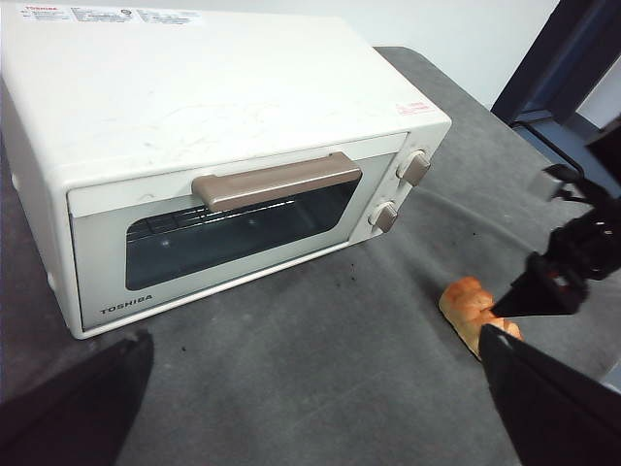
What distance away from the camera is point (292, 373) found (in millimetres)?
429

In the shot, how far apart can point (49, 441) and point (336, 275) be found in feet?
1.494

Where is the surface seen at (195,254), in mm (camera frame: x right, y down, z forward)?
(-119, 21, 428)

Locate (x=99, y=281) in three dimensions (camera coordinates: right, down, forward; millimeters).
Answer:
(-159, 35, 322)

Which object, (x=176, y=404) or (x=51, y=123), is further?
(x=176, y=404)

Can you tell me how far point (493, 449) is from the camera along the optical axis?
44.3 centimetres

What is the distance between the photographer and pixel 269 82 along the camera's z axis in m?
0.372

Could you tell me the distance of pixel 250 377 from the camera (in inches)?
16.24

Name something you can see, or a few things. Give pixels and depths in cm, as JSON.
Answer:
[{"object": "bread", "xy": [472, 309], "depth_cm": 49.6}]

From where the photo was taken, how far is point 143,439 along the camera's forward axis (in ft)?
1.154

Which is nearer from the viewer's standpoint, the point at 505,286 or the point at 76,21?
the point at 76,21

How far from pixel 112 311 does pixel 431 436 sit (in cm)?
31.7

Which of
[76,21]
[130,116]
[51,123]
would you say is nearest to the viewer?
[51,123]

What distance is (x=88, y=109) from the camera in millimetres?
281

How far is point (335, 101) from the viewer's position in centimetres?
38.5

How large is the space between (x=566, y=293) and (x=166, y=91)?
0.378 metres

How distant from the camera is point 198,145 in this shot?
0.957ft

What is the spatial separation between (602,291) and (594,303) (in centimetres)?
3.9
